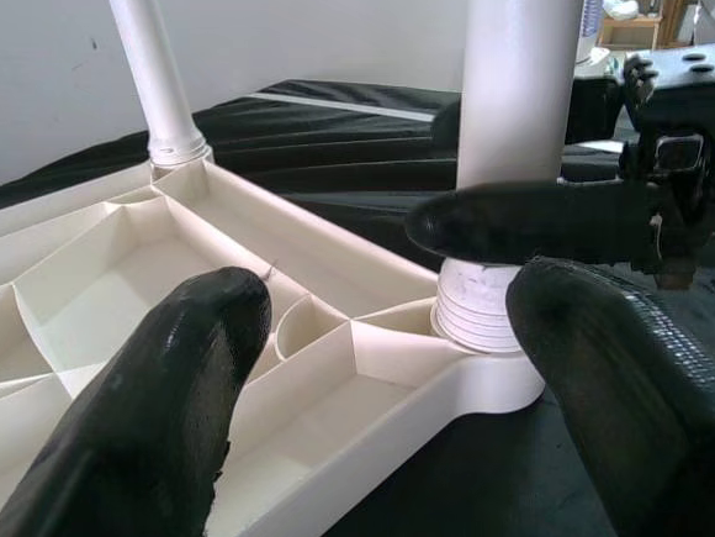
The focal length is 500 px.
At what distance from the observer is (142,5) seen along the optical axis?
1.233 feet

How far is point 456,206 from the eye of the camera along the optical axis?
17.7cm

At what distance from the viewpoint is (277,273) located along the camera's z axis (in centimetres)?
28.6

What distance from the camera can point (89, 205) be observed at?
15.93 inches

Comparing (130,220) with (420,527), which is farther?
(130,220)

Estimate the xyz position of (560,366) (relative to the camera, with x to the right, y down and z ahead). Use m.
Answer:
(0.033, 0.016, 0.083)

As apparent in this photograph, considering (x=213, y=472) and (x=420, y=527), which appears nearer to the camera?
(x=213, y=472)

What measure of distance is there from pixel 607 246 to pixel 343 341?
12.2 cm

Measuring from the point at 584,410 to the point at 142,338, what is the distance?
0.07 meters

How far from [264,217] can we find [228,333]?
0.31 metres

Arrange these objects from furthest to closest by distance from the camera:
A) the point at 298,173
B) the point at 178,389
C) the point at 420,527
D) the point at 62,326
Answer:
the point at 298,173
the point at 62,326
the point at 420,527
the point at 178,389

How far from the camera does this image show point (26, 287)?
0.30 meters

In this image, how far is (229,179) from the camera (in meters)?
0.41

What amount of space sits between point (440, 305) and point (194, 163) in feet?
0.95

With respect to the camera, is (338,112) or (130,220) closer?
(130,220)

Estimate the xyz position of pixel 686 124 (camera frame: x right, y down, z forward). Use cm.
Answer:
(9.7, -4.3, 15.0)

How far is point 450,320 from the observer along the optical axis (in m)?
0.22

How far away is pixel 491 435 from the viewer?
0.23 meters

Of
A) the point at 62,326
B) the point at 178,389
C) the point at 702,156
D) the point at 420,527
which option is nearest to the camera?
the point at 178,389

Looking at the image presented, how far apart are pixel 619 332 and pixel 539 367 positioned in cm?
2.5

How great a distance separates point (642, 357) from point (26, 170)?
0.67 meters

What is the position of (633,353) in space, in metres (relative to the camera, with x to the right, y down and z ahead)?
(0.036, 0.011, 0.066)

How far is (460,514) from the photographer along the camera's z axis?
0.661ft
